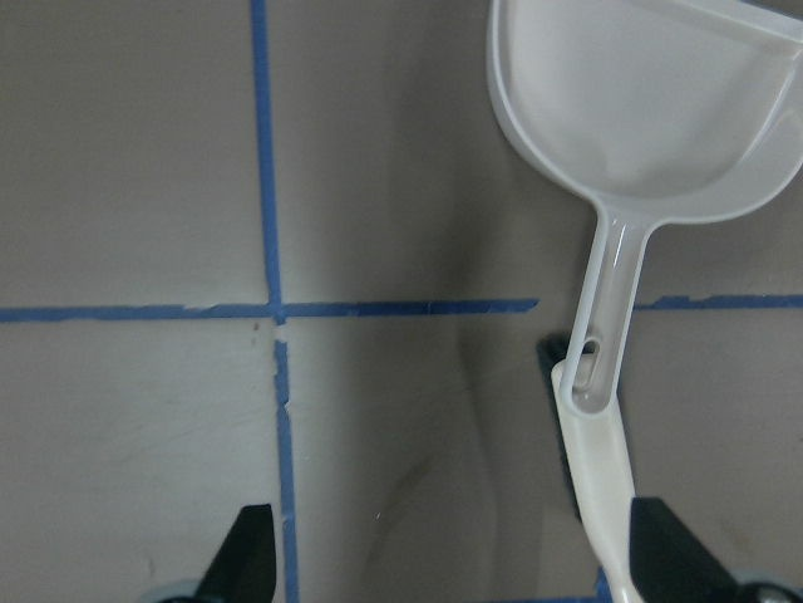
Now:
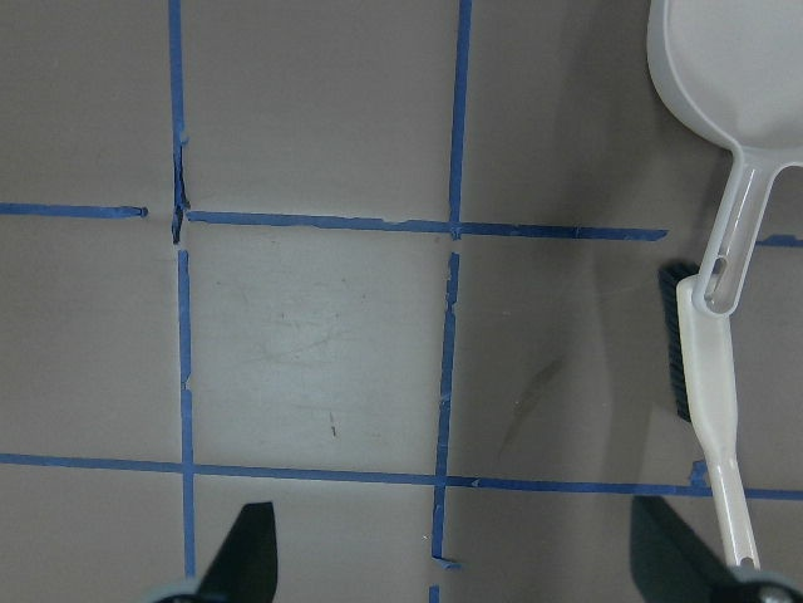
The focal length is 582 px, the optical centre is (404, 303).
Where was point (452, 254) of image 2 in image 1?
[277, 343]
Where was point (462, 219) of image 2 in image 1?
[285, 299]
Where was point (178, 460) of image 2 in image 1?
out of view
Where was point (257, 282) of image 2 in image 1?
[30, 393]
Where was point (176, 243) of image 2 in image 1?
out of view
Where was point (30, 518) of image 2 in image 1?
out of view
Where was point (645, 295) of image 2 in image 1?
[519, 377]
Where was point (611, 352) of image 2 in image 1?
[485, 447]
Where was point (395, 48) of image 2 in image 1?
[179, 92]
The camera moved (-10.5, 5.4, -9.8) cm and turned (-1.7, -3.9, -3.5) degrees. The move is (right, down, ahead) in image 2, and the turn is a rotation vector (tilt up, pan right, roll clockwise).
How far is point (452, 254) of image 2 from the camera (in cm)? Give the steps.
In image 1: (277, 343)
Lens distortion: small
With the camera's turn undone = (277, 343) rotated by (1.7, 3.9, 3.5) degrees = (316, 319)
Disparity in x = 316 - 452 = -136 px
Pixels from centre = 316 - 404 = -88 px
Depth = (focal length × move right - pixels from centre × move ahead) / disparity = (582 × (-10.5) - (-88) × (-9.8)) / (-136) = (-6111 - 862.4) / (-136) = -6973.4 / (-136) = 51.3 cm
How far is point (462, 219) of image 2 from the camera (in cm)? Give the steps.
In image 1: (285, 299)
Lens distortion: small
With the camera's turn undone = (285, 299) rotated by (1.7, 3.9, 3.5) degrees = (327, 276)
Disparity in x = 327 - 462 = -135 px
Pixels from centre = 327 - 404 = -77 px
Depth = (focal length × move right - pixels from centre × move ahead) / disparity = (582 × (-10.5) - (-77) × (-9.8)) / (-135) = (-6111 - 754.6) / (-135) = -6865.6 / (-135) = 50.9 cm
